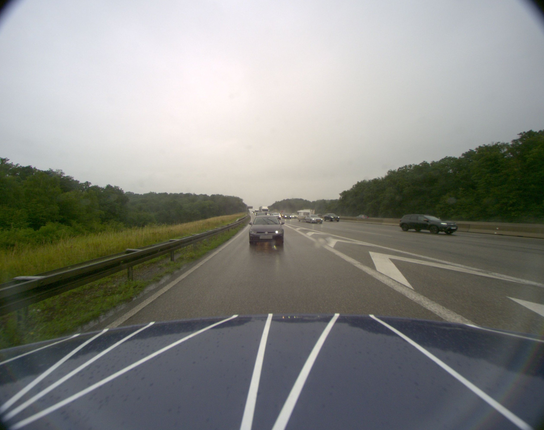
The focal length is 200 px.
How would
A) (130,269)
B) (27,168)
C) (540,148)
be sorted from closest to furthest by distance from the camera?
(130,269), (540,148), (27,168)

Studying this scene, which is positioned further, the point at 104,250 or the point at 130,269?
the point at 104,250

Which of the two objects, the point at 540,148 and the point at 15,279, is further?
the point at 540,148

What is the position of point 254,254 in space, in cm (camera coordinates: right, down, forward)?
(-74, 163, 815)

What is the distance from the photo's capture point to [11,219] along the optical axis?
2064 cm

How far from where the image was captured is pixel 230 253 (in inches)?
333

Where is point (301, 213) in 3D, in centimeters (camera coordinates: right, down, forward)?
(569, -30, 3769)

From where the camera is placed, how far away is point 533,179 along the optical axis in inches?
1734

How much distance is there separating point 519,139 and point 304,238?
3475 inches

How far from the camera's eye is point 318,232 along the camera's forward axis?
16.4m

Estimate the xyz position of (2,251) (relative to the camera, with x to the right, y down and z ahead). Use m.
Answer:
(-12.82, 1.75, 9.25)

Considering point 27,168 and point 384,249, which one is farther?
point 27,168

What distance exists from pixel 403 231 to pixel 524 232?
25.8 ft

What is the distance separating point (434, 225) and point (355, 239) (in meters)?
9.53

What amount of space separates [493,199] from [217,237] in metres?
69.9

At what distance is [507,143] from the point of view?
55546 mm

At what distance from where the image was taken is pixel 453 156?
6940cm

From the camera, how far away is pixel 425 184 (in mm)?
76106

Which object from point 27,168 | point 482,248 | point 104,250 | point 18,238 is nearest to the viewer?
point 104,250

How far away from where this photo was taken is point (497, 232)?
56.0ft

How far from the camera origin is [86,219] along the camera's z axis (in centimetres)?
3941

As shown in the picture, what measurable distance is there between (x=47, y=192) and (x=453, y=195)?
98168 mm

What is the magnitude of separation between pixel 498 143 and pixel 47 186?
350ft
